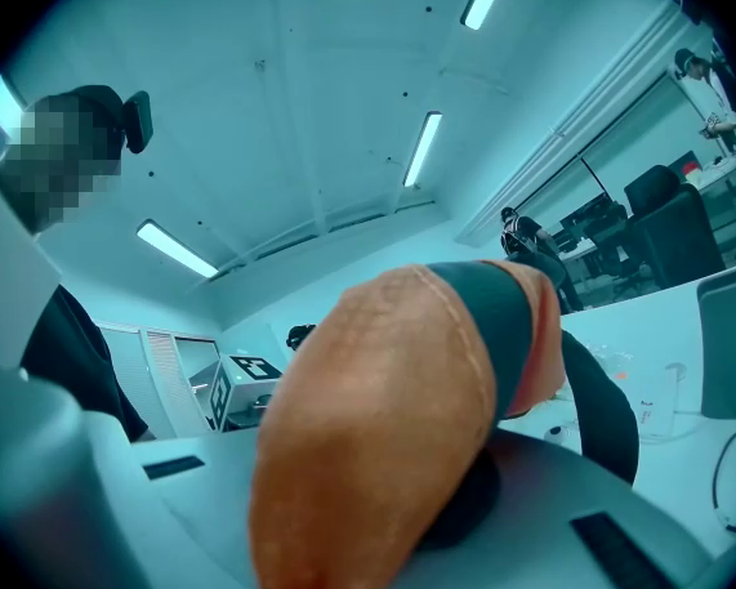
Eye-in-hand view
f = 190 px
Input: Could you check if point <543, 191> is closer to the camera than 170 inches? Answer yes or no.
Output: Yes.
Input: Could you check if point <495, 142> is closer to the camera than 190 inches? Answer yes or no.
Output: Yes.
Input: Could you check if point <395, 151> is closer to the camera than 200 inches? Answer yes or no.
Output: Yes.
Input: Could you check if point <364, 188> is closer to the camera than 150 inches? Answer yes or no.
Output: Yes.
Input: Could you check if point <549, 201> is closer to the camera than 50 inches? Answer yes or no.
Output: No.
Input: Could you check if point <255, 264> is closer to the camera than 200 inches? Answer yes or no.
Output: Yes.
